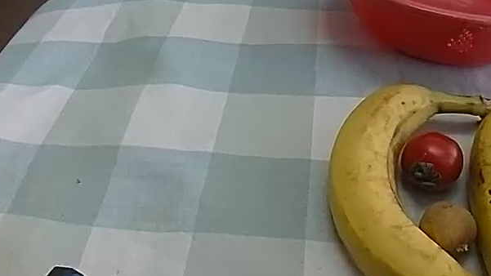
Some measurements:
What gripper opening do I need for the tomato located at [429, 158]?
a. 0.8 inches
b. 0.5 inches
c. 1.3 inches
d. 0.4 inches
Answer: c
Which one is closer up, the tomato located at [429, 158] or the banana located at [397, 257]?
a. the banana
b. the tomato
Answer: a
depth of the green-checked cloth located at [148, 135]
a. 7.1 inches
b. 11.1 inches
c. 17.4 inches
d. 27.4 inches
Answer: b
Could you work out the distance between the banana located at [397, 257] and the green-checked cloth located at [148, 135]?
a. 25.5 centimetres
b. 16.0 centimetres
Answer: b
